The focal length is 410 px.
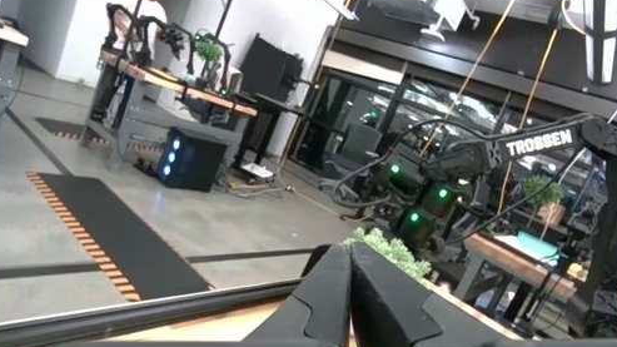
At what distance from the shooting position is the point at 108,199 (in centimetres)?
260.9

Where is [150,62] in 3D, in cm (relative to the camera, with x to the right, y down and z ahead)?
(-123.7, -87.2, 321.0)

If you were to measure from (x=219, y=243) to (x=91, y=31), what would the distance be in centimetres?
336.5

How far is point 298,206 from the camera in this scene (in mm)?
4376

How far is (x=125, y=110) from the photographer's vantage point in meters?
3.089

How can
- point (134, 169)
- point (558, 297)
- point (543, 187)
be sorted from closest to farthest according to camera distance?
point (558, 297) < point (543, 187) < point (134, 169)

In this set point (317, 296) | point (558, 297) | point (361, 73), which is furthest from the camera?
point (361, 73)

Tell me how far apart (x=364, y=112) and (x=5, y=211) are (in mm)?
3900

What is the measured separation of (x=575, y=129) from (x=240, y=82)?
3569mm

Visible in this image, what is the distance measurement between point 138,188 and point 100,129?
596mm

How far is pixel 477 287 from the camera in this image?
225.4 cm

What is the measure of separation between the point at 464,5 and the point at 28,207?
466.0cm

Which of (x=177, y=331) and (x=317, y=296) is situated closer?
(x=317, y=296)

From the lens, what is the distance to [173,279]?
2.013 m

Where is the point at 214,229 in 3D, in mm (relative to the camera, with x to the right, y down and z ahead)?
(-662, 399, 2847)

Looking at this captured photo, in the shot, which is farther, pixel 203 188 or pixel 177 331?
pixel 203 188

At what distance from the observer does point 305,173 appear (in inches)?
206.05

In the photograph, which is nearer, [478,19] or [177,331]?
[177,331]

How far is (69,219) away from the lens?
7.165 feet

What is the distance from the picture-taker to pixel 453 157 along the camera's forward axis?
0.622m

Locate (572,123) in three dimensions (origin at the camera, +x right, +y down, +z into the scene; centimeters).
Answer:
(39.2, -7.4, 59.9)

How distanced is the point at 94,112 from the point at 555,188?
3518 millimetres

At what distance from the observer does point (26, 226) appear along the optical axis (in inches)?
77.01
